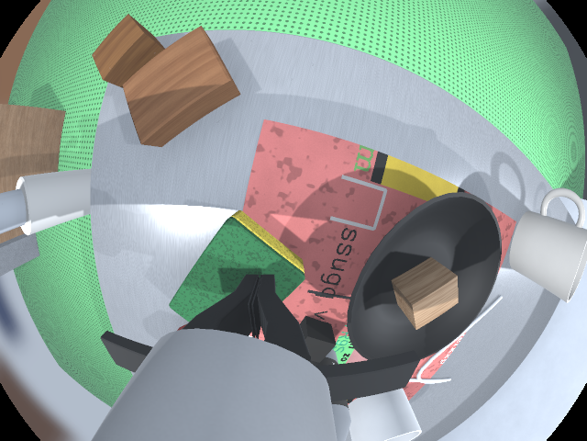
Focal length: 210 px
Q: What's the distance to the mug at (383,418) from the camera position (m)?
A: 0.150 metres
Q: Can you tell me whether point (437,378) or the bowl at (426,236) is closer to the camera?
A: the bowl at (426,236)
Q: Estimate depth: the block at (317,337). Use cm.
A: 13.8 centimetres
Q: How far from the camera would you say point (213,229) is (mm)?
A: 142 millimetres
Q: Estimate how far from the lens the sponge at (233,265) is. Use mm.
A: 119 millimetres
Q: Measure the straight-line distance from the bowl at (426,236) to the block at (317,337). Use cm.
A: 11.5 centimetres
